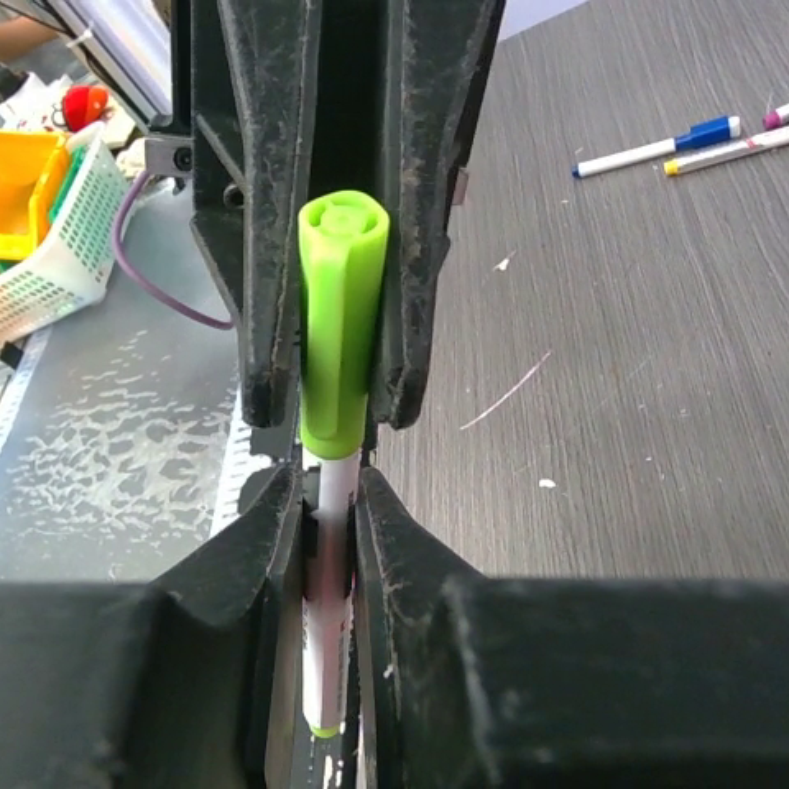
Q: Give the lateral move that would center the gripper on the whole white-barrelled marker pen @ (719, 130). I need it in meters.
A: Right: 0.264 m.
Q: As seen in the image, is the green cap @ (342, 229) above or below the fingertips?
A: Above.
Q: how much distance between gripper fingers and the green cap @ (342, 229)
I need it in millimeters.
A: 77 mm.
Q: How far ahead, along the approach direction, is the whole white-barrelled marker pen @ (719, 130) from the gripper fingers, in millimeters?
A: 346 mm.
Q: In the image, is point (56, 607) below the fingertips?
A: Yes.
